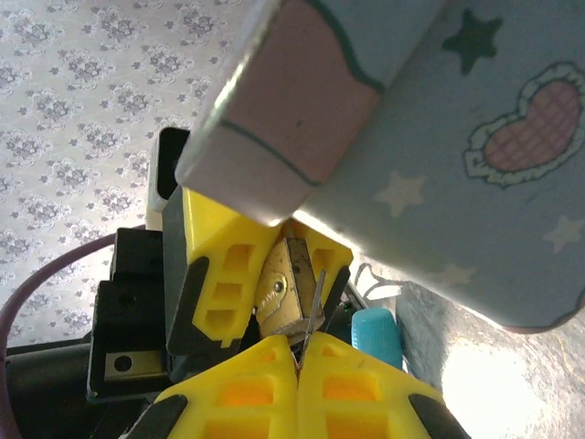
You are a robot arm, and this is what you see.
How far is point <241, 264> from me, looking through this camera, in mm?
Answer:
Approx. 110 millimetres
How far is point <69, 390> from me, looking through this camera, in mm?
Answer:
Approx. 170 millimetres
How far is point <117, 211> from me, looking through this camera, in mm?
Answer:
Approx. 660 millimetres
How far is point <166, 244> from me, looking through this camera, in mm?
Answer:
Approx. 132 millimetres
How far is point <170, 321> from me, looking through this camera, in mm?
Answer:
Approx. 113 millimetres
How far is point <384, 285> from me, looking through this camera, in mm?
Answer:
Approx. 354 millimetres
